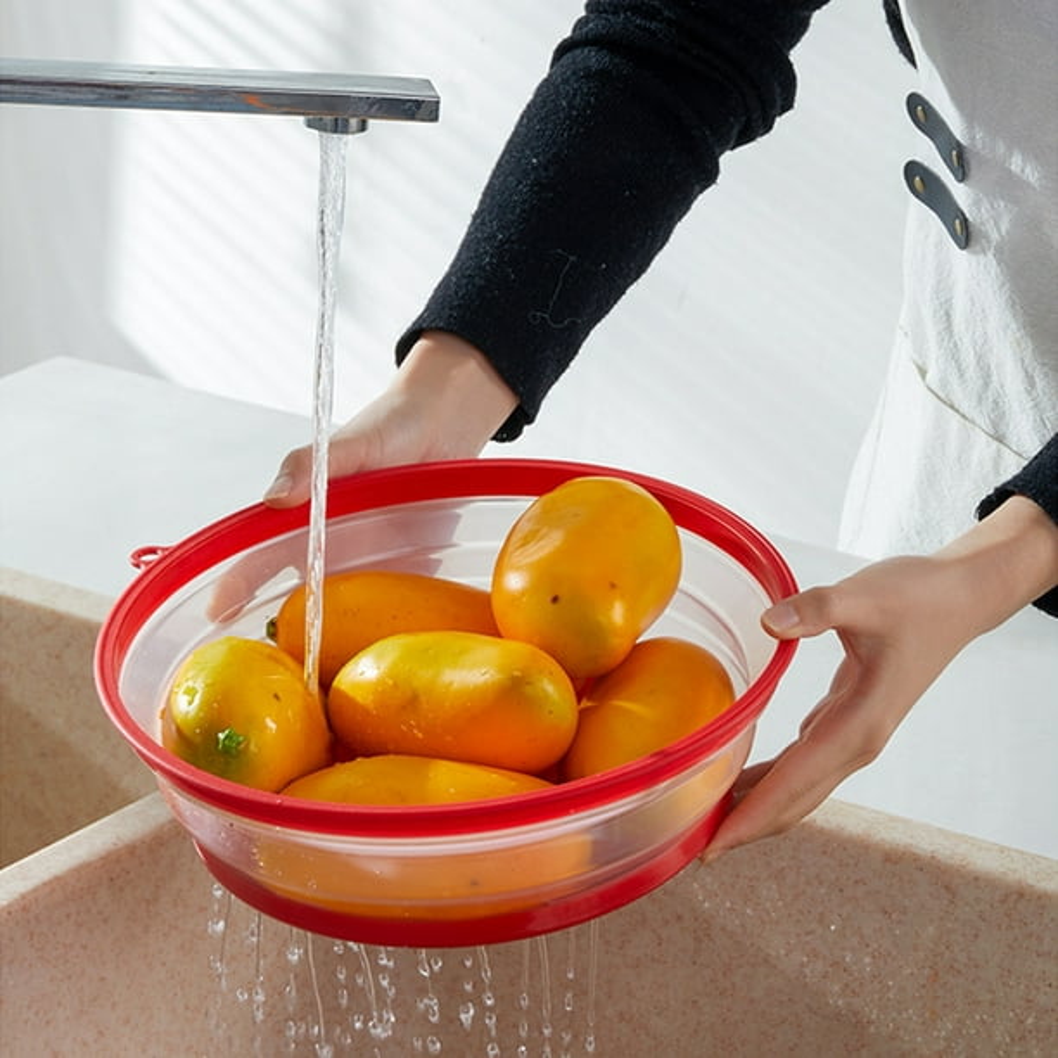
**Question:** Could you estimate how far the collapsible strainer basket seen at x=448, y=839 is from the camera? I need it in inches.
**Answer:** around 35.1 inches

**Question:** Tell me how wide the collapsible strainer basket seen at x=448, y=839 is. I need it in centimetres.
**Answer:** around 23.8 centimetres

